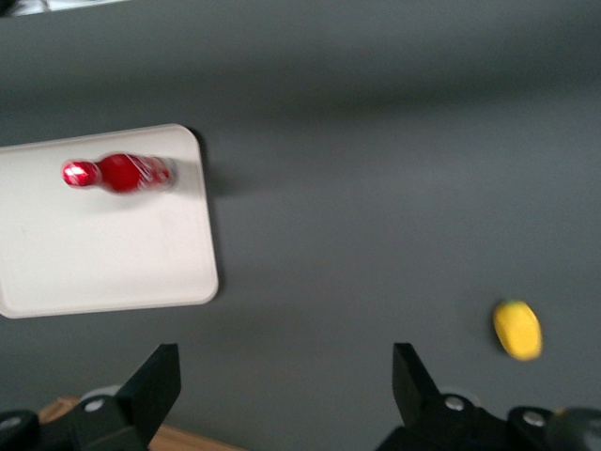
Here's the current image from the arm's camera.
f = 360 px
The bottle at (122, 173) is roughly 5cm across.
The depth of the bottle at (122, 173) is 41cm.
